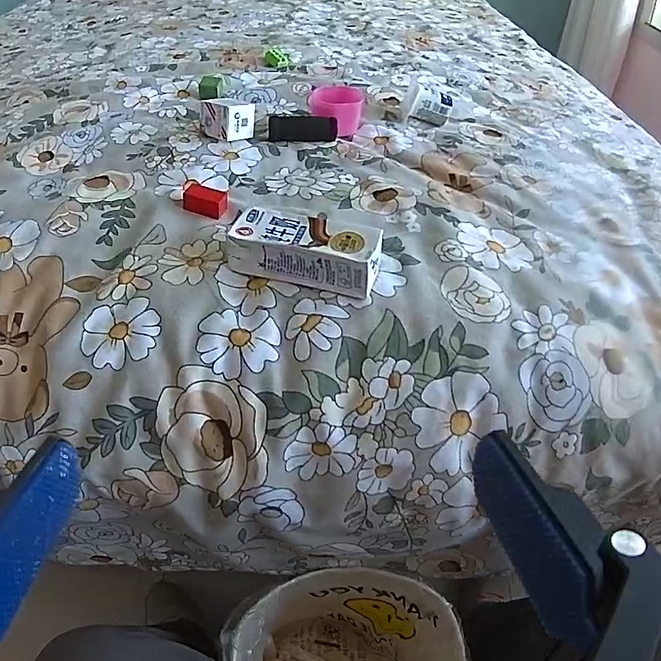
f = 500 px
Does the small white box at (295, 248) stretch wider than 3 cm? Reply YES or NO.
YES

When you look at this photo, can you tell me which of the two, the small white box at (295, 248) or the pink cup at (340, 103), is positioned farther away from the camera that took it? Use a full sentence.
In terms of distance to the camera, between the small white box at (295, 248) and the pink cup at (340, 103) the larger belongs to the pink cup.

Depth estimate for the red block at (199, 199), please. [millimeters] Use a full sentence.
The red block at (199, 199) lies at roughly 474 mm from the camera.

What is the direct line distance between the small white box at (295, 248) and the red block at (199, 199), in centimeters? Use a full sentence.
The small white box at (295, 248) and the red block at (199, 199) sit about 13.9 cm from each other.

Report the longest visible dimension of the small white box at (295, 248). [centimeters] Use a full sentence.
Lengthwise, the small white box at (295, 248) comes in at around 12.3 cm.

